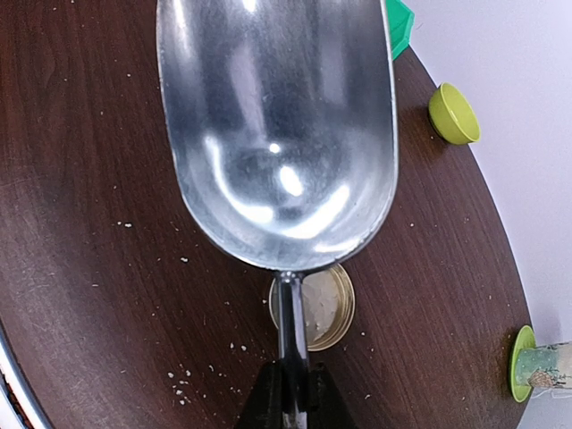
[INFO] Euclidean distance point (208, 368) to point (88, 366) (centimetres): 9.1
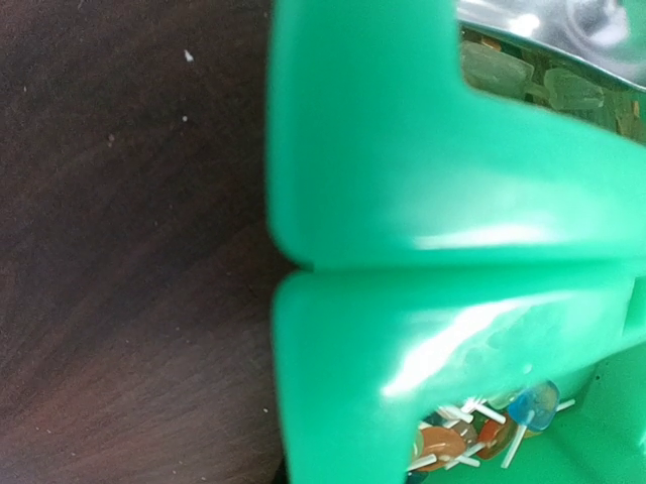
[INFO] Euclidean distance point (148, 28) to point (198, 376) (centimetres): 13.4
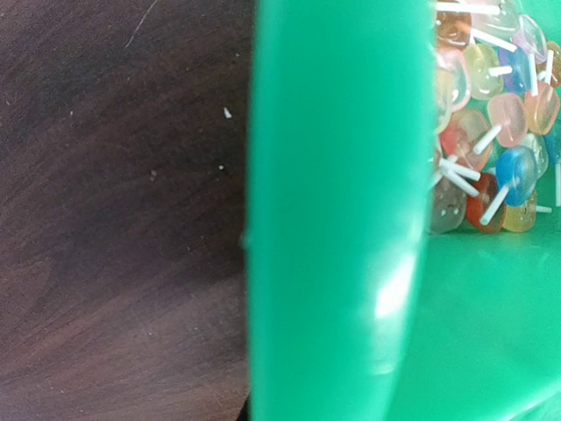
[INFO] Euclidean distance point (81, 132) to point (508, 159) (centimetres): 18.4
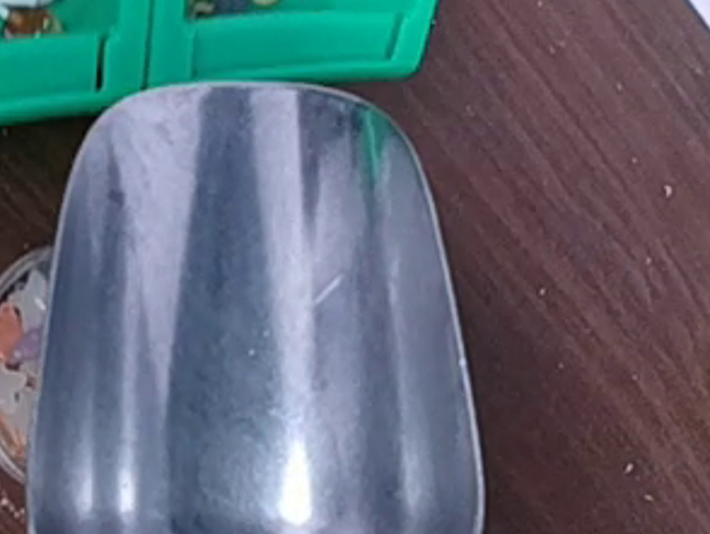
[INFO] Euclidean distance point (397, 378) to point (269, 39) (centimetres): 20.1
